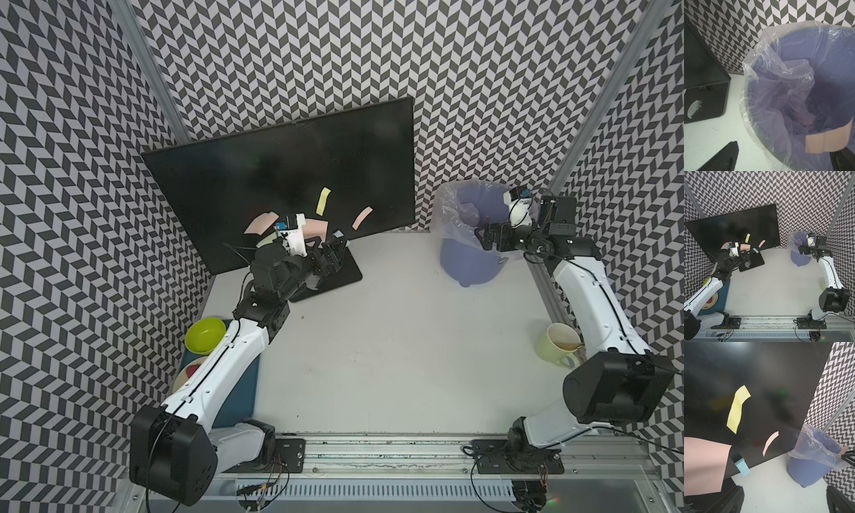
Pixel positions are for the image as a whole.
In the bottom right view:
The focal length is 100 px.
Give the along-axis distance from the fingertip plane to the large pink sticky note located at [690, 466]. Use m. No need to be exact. ~0.04 metres.
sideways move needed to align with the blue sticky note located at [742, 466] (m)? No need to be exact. Left 0.08 metres.
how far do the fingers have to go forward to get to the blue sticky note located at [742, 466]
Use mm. ~106 millimetres.
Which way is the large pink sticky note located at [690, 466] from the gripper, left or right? Left.
